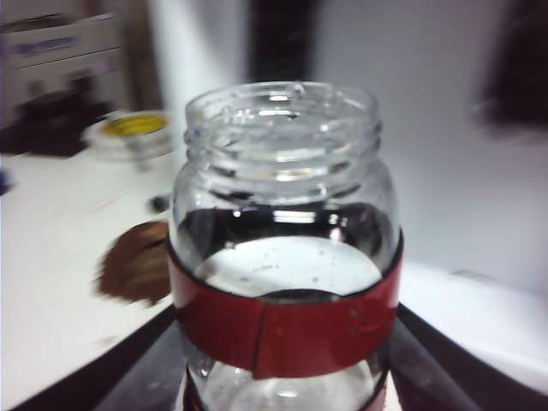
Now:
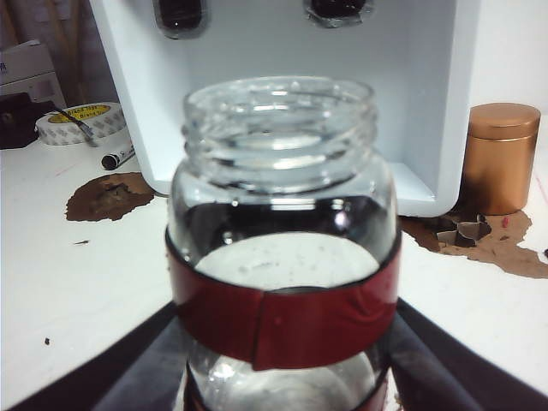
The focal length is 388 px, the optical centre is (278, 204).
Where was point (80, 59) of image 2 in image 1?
[142, 40]
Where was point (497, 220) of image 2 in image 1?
out of view
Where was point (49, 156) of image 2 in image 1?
[93, 177]
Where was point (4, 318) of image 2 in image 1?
out of view
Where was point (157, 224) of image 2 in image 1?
hidden
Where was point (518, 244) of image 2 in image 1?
out of view
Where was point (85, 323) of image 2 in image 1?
out of view
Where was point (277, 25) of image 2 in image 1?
[394, 117]
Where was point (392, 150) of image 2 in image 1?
[515, 288]
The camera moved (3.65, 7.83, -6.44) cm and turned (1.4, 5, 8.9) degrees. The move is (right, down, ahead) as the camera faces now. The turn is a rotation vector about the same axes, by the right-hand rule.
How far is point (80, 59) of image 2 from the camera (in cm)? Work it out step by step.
Match in image 1: (142, 40)
Lens distortion: small
Without the rotation = (142, 40) rotated by (-1.4, -5, -8.9) degrees = (80, 71)
Shift in y = 71 - 59 = 12 px
Pixels from centre = 71 - 204 = -133 px
Depth = (focal length × move down - pixels from centre × move ahead) / shift = (388 × 7.83 - (-133) × (-6.44)) / 12 = (3038.04 - 856.52) / 12 = 2181.52 / 12 = 181.8 cm
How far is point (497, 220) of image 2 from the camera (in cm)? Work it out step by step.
Match in image 1: out of view, so can't triangulate
Estimated depth ≈ 27.1 cm
